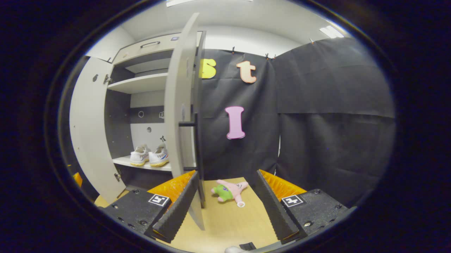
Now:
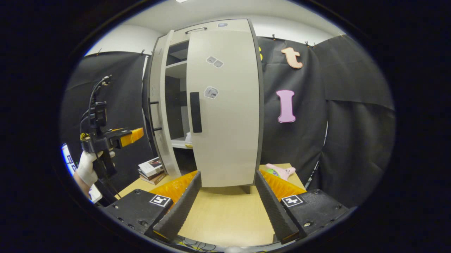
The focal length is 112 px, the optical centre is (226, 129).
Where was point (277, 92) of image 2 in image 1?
[226, 109]
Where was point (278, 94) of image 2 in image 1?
[227, 111]
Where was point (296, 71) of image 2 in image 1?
[248, 85]
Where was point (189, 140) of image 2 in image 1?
[133, 159]
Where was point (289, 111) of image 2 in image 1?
[238, 127]
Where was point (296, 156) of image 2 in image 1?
[249, 170]
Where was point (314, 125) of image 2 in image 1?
[266, 139]
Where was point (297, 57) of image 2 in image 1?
[252, 71]
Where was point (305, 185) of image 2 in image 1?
hidden
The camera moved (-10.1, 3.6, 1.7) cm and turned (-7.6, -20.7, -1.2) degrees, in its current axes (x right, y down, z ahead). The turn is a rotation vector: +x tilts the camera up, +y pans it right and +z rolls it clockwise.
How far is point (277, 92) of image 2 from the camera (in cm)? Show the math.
In image 1: (226, 109)
Lens distortion: too large to triangulate
Depth by eye ≈ 84.8 cm
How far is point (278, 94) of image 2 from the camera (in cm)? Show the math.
In image 1: (227, 111)
Lens distortion: too large to triangulate
Depth by eye ≈ 84.7 cm
